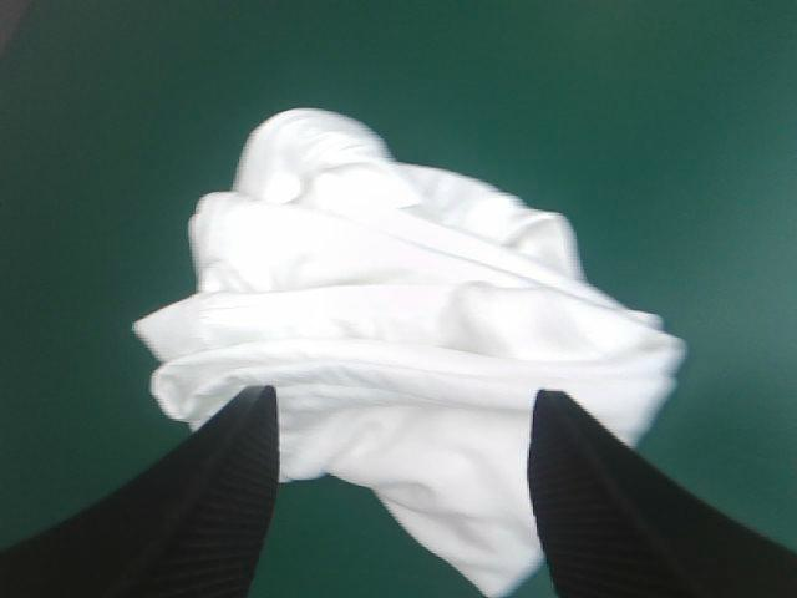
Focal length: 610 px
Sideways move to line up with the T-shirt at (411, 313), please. 5 millimetres right
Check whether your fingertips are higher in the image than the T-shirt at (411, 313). no
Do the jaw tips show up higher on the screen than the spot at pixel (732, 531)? yes
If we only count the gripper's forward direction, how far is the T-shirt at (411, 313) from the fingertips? 149 millimetres
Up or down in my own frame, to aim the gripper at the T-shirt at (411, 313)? down
